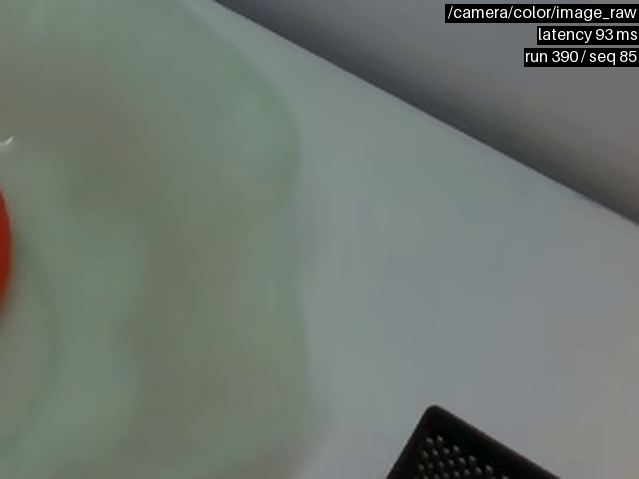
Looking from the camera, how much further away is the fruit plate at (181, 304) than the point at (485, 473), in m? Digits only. 0.112
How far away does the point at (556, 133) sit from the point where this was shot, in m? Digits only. 0.408
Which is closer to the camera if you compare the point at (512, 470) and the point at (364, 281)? point at (512, 470)
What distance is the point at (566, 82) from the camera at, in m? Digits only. 0.390
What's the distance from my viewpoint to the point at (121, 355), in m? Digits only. 0.363
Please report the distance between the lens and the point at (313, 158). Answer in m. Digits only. 0.408
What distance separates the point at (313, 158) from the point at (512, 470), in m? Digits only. 0.173
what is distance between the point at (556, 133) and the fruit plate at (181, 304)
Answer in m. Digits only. 0.123
